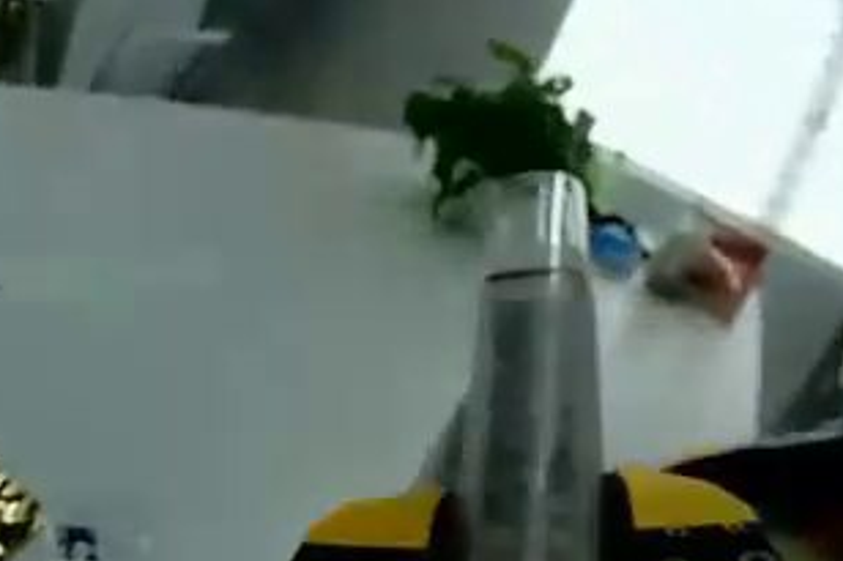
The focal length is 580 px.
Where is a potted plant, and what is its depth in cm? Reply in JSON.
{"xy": [488, 132], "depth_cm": 100.3}
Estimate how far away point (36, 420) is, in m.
0.268
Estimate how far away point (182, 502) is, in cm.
28.3
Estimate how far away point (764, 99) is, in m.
2.263
